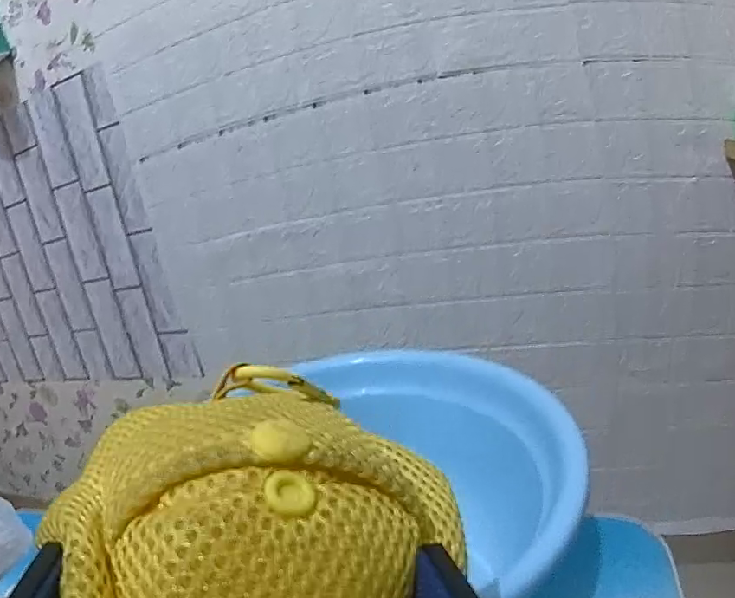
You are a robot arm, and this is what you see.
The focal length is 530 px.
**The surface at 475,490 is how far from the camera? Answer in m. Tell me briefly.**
The camera is separated from the surface at 475,490 by 0.313 m.

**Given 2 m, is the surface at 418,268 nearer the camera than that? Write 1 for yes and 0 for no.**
1

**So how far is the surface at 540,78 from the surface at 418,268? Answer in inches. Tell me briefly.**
The Euclidean distance from the surface at 540,78 to the surface at 418,268 measures 12.8 in.

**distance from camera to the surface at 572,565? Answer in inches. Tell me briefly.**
The surface at 572,565 appears at a camera distance of 10.8 in.

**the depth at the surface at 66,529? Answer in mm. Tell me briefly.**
The estimated depth of the surface at 66,529 from the camera is 88 mm.

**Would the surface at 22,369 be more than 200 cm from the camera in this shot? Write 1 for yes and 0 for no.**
0

